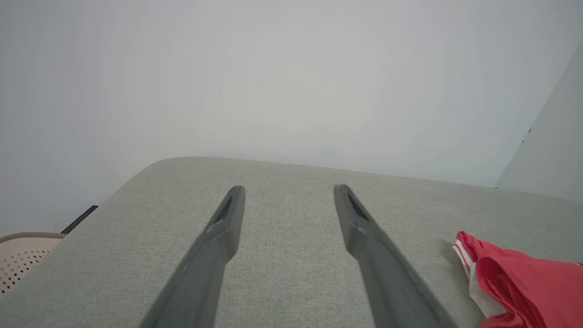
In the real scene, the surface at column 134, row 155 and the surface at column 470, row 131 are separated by 91.3 centimeters, point to point.
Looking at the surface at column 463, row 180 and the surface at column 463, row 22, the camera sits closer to the surface at column 463, row 22.
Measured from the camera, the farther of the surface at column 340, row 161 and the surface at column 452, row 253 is the surface at column 340, row 161.
